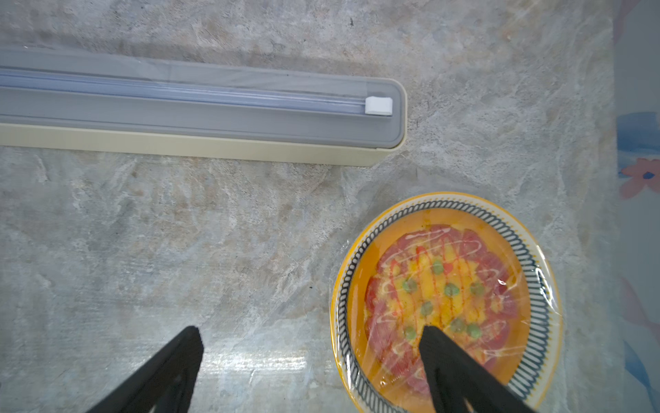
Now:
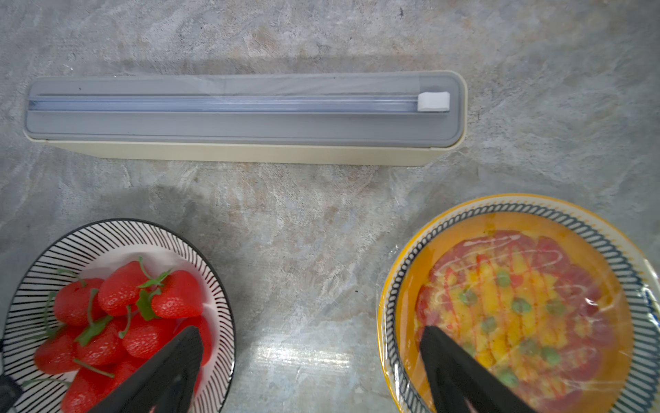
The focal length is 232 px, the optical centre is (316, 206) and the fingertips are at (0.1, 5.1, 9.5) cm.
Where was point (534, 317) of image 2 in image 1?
[461, 299]
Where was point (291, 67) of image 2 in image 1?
[244, 61]
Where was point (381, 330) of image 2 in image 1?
[333, 323]
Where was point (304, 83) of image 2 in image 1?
[257, 77]
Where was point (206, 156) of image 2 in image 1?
[147, 148]
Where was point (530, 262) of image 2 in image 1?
[458, 252]
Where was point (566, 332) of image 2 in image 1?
[485, 309]
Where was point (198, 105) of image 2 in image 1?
[138, 90]
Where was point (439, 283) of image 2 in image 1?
[385, 273]
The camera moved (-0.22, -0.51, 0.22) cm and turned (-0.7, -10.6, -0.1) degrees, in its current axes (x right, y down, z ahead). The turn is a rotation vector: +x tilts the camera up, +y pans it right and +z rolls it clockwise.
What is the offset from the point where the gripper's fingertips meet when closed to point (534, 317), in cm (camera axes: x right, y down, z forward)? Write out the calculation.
Same point in image 1: (461, 299)
Lens distortion: small
Corrected for the turn = (461, 299) rotated by (0.7, 10.6, 0.1) degrees = (528, 310)
Disparity in y = 310 - 317 = -7 px, too small to triangulate
Depth: about 19.2 cm
Right of the camera: about 18.2 cm
Down from the camera: about 8.6 cm
Offset = (right, down, depth) - fingertips = (18.2, 8.6, 19.2) - (0.1, 5.1, 9.5) = (18.1, 3.5, 9.7) cm
Between the fingers? no
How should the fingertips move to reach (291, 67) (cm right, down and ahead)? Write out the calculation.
Same point in image 1: (244, 61)
Lens distortion: small
Corrected for the turn = (244, 61) rotated by (0.7, 10.6, 0.1) degrees = (289, 63)
Disparity in y = 63 - 67 = -4 px, too small to triangulate
Depth: about 24.3 cm
Right of the camera: about -2.5 cm
Down from the camera: about -13.6 cm
Offset = (right, down, depth) - fingertips = (-2.5, -13.6, 24.3) - (0.1, 5.1, 9.5) = (-2.6, -18.7, 14.8) cm
Between the fingers? no
